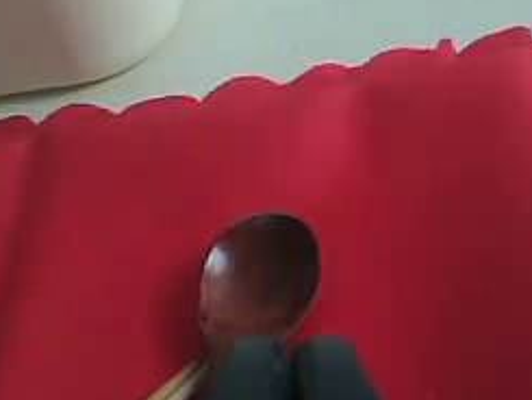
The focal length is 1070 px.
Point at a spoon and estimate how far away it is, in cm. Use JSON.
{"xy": [261, 275], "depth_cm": 35.4}
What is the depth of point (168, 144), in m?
0.43
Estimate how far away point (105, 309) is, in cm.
36.5
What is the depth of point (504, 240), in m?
0.34
